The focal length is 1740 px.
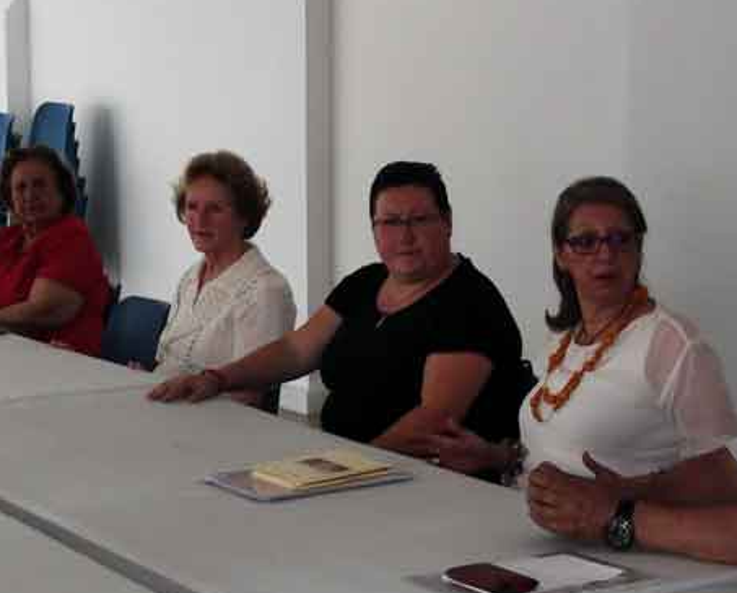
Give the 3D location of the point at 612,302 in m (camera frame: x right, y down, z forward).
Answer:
(0.49, 0.01, 3.56)

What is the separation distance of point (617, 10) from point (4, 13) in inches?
178

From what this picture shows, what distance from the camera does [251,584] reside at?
8.19 feet

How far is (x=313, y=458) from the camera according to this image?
3198 millimetres

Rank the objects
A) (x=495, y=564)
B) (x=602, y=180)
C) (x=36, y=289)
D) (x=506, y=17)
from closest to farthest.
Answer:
1. (x=495, y=564)
2. (x=602, y=180)
3. (x=36, y=289)
4. (x=506, y=17)

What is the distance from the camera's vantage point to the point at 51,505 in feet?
9.70

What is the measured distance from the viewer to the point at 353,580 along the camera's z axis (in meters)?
2.51

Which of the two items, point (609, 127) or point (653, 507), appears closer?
point (653, 507)

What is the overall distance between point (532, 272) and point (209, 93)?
2.21 meters

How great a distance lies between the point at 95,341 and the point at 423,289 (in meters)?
1.73

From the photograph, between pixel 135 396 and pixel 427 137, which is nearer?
pixel 135 396

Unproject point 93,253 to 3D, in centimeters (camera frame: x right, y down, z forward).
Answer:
(-87, -14, 547)

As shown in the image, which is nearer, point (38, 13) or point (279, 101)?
point (279, 101)

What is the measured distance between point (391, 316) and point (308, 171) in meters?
3.37

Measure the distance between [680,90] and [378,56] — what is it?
1.76 meters

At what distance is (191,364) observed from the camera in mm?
4617

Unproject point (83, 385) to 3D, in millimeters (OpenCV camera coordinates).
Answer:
(-677, 210, 4110)

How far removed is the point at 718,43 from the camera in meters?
5.56

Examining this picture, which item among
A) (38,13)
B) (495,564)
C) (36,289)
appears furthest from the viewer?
(38,13)

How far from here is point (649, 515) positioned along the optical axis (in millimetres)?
2677

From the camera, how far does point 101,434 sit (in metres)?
3.56

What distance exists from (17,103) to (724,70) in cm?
508

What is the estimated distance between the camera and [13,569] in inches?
102
